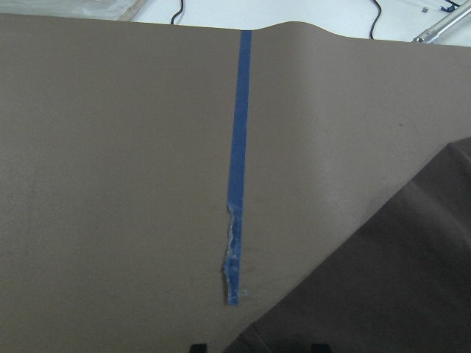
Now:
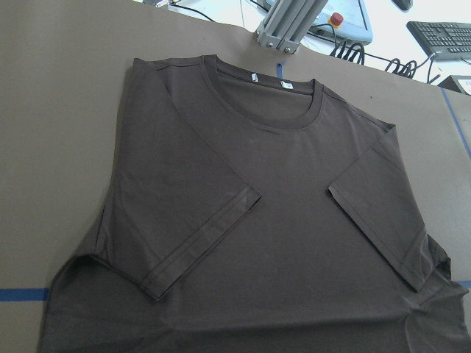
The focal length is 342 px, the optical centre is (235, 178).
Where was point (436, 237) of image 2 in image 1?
out of view
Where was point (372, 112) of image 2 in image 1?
out of view
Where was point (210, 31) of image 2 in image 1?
out of view
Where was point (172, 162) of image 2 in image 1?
out of view
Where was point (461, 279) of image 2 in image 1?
out of view
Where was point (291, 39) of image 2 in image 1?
out of view
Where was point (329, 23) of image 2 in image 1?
out of view
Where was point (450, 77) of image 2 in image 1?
out of view
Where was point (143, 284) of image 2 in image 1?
out of view
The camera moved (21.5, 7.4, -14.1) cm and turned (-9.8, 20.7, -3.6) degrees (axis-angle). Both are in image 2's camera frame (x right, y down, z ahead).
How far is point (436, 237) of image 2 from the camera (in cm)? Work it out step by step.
Same point in image 1: out of view, so can't triangulate
Depth ≈ 50.2 cm
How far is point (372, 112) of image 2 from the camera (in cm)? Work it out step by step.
Same point in image 1: out of view, so can't triangulate
Depth ≈ 58.1 cm
